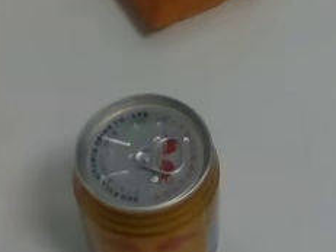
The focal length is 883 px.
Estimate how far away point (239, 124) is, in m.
0.50
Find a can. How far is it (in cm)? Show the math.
Location: (147, 194)
Edge pixels: (75, 195), (217, 195)
Apparent size = 217 − 75 = 142 px
Actual size ≈ 6.1 cm
Depth = focal length × actual size ÷ apparent size = 883 × 6.1 ÷ 142 = 37.9 cm
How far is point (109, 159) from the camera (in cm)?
38.2
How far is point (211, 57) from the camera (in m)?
0.53
